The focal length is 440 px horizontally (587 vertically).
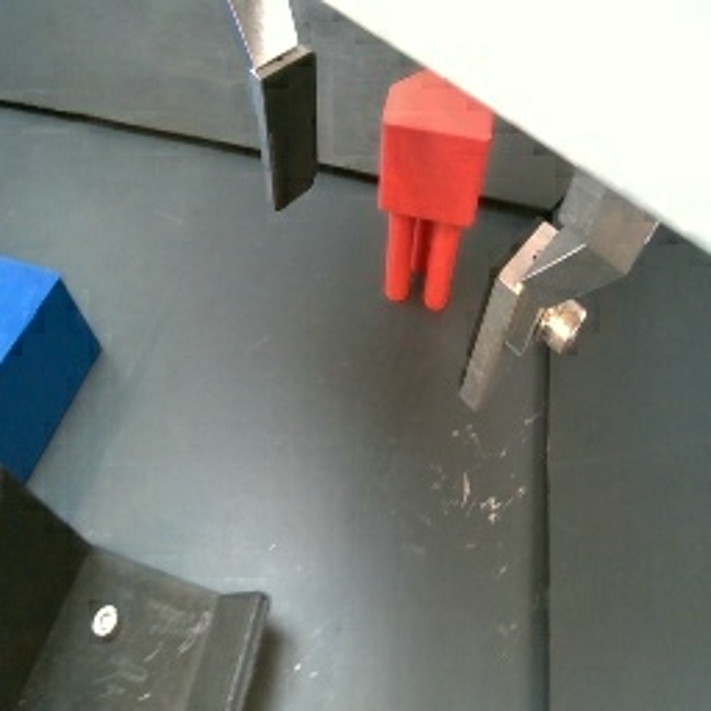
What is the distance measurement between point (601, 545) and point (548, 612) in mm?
35

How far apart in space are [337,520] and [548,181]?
0.234 m

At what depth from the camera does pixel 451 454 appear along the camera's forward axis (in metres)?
0.241

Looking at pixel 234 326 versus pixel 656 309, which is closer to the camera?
pixel 656 309

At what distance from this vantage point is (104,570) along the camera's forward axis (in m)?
0.209

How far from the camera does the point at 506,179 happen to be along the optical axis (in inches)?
12.50

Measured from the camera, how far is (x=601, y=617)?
17.8 cm

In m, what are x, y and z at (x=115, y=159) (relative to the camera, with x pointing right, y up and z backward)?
(-0.197, 0.127, -0.367)

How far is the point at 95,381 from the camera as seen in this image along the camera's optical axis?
0.874 feet

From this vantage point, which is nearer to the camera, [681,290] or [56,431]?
[681,290]

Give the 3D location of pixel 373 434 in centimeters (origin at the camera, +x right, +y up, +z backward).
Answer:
(1.5, -3.2, -24.7)

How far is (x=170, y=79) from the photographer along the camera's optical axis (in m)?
0.363

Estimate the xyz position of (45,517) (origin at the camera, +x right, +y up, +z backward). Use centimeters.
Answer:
(-12.9, -5.1, -18.4)

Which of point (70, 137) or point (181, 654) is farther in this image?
point (70, 137)

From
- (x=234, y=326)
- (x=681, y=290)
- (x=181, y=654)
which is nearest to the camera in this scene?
(x=181, y=654)

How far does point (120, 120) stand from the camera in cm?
38.1

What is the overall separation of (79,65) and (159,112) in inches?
3.28

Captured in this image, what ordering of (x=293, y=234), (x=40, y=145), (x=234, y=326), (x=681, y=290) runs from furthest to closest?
(x=40, y=145)
(x=293, y=234)
(x=234, y=326)
(x=681, y=290)

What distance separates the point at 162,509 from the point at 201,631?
56 mm

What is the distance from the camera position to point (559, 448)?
227 millimetres

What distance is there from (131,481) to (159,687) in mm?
84

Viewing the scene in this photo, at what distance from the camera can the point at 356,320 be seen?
0.933ft

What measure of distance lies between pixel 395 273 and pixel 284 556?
0.144m
